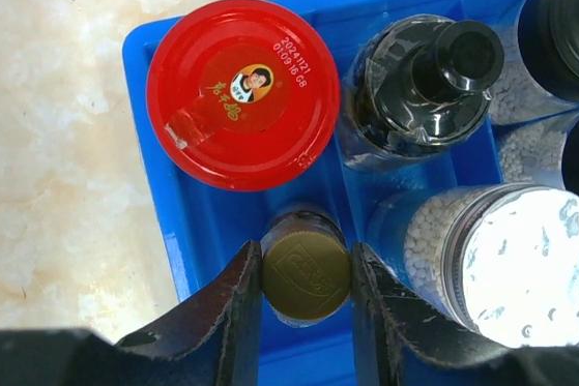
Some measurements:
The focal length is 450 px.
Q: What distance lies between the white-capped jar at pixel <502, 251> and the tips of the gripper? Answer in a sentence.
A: The distance from the fingertips to the white-capped jar at pixel <502, 251> is 6.2 cm.
